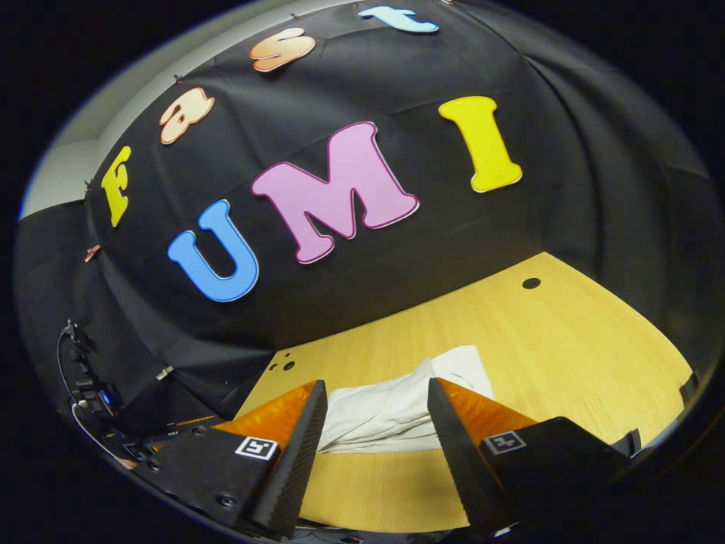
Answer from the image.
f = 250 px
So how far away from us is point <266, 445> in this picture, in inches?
2.5 inches
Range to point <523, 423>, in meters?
0.071 meters
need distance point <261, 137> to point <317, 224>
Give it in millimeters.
299 millimeters
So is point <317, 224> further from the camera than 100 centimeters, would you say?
No
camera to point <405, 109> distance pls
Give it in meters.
0.447 meters
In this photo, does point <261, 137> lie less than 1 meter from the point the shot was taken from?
Yes
